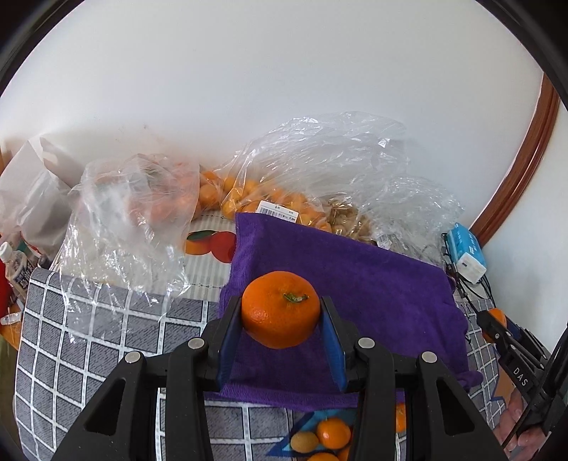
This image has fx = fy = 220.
Operator: How wide is the bigger orange at pixel (280, 303) from the gripper's point of view in meters? No need to be exact. Digits only.
Robot: 0.04
Operator: Give the depth of the purple towel at pixel (397, 298) relative to the camera. In meters, please. No need to be exact. Digits only.
Robot: 0.28
Operator: Tell me which of the blue-white box at pixel (466, 253) and the bigger orange at pixel (280, 303) is more distant from the lens.
Robot: blue-white box
